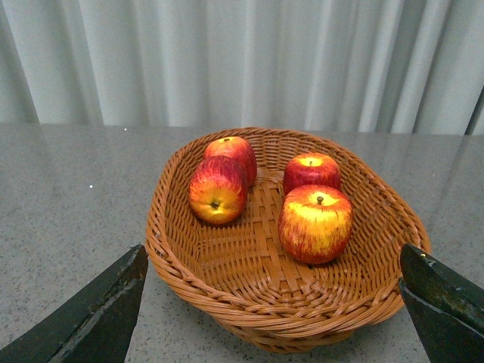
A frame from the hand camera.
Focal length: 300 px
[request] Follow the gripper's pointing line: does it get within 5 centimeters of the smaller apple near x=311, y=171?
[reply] No.
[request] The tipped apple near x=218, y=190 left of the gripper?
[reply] Yes.
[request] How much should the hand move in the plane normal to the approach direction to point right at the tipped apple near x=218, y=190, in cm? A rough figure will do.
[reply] left by 3, then down by 9
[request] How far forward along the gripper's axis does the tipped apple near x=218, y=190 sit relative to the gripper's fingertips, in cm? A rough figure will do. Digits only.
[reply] 19
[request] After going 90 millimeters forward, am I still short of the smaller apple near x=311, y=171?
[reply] Yes.
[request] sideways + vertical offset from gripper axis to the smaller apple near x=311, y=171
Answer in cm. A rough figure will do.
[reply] right by 7, then down by 8
